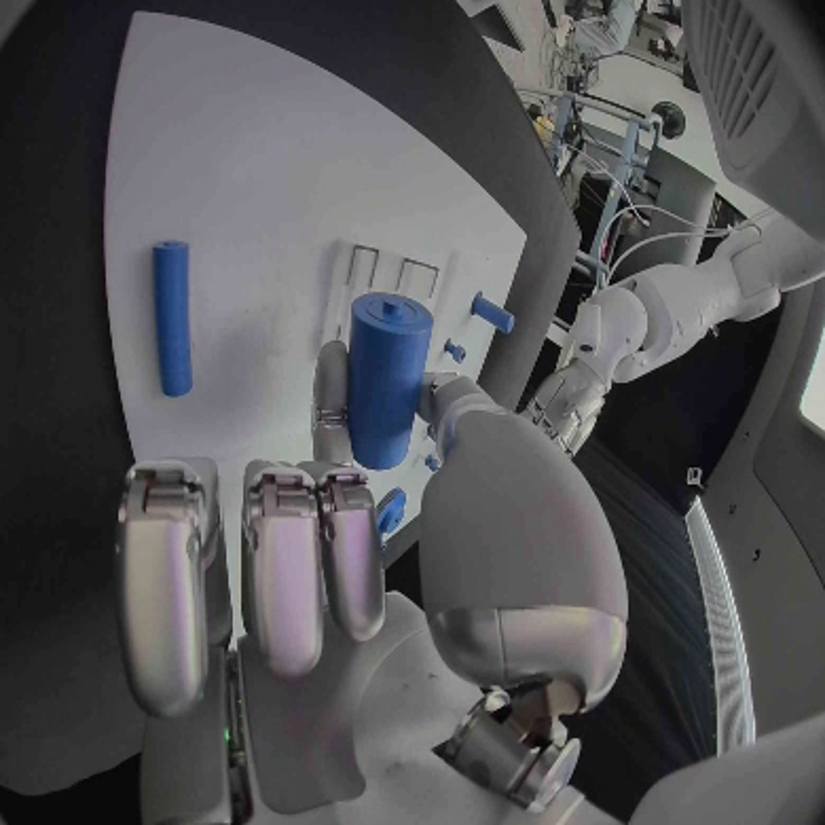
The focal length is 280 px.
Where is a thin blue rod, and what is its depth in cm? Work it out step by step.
Location: (172, 318)
Endpoints: (170, 242), (173, 396)
Size in the image = sqrt((173 - 170)^2 + (396 - 242)^2) = 154 px
Physical size ≈ 5.0 cm
Depth = focal length * physical size / size in the image = 280 * 5.0 / 154 = 9.1 cm
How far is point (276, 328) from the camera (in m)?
0.141
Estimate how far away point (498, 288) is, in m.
0.302
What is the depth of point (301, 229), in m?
0.123
